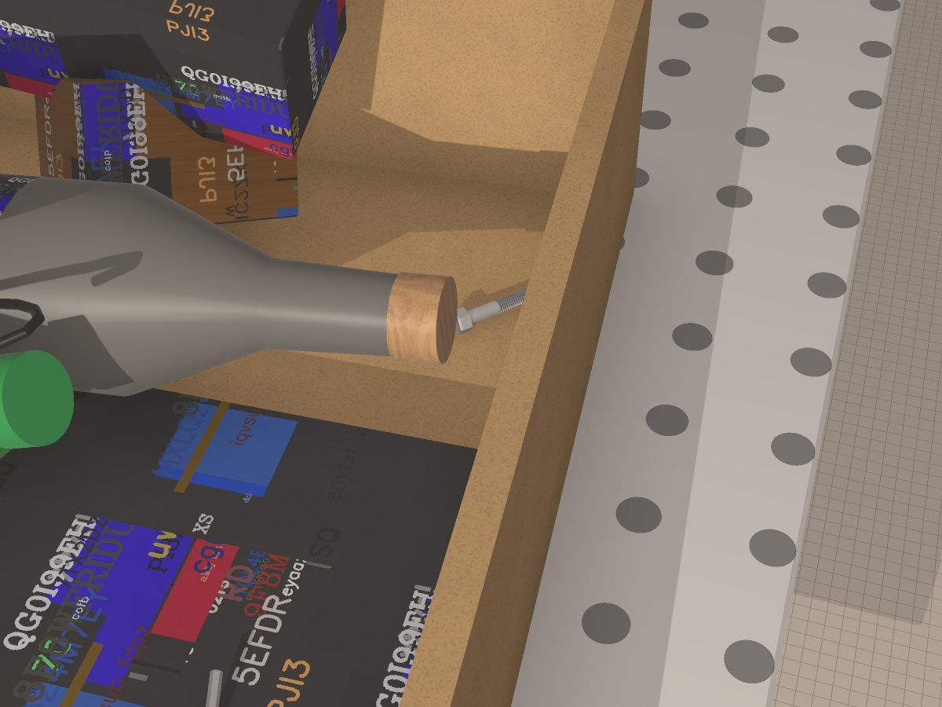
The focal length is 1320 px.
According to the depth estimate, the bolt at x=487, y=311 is 551 millimetres from the camera.
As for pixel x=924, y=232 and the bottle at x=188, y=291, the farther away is pixel x=924, y=232.
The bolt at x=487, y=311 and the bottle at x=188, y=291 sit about 147 millimetres from each other.
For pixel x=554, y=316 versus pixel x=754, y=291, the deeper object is pixel x=754, y=291.
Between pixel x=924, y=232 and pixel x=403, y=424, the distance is 1287 millimetres.
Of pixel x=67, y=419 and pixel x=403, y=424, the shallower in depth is pixel x=67, y=419.
